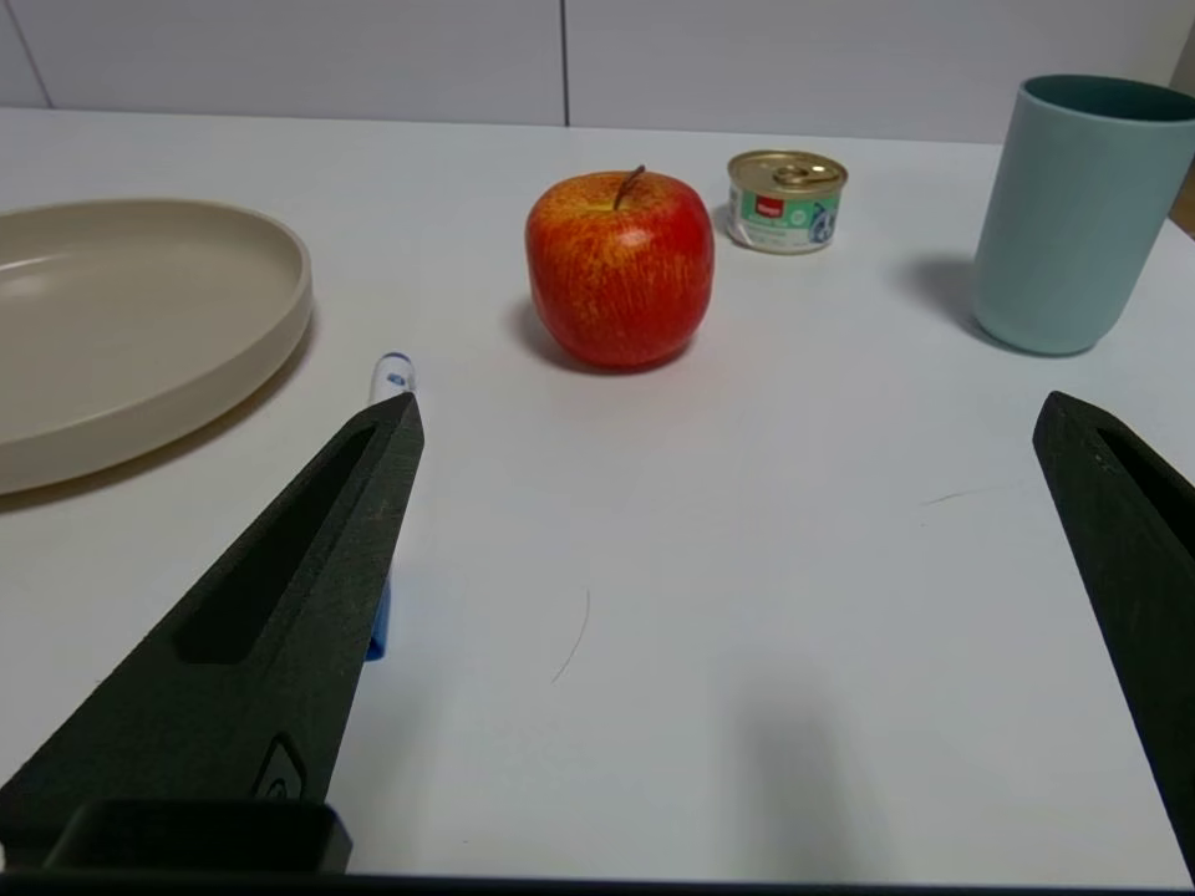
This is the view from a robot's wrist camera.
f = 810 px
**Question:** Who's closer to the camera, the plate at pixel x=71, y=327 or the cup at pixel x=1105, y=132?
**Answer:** the cup

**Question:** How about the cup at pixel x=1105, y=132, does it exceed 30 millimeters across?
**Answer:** yes

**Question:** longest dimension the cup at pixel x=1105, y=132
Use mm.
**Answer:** 118 millimeters

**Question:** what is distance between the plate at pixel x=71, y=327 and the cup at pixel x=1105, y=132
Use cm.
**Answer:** 43.1 centimeters

